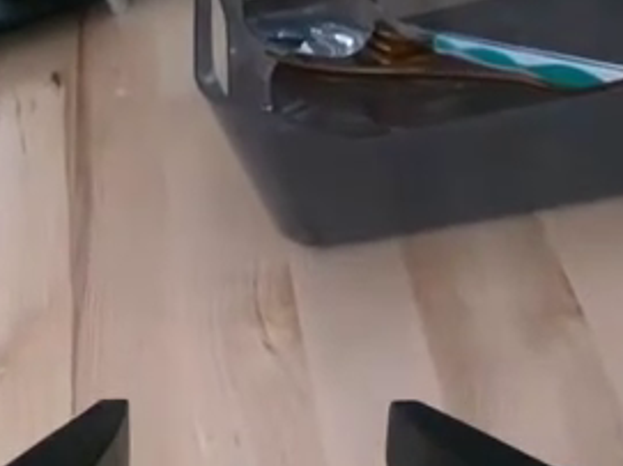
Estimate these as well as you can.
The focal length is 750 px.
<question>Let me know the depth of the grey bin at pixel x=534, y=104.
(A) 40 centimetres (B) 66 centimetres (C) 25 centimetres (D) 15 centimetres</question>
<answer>C</answer>
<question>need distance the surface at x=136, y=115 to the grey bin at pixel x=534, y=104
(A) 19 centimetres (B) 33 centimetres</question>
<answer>A</answer>
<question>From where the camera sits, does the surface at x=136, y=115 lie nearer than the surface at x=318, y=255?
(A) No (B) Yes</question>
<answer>A</answer>
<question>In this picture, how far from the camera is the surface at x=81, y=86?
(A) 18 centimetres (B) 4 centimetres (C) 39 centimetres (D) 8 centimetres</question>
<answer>C</answer>
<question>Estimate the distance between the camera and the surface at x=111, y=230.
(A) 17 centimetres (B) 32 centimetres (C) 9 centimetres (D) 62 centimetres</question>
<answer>B</answer>
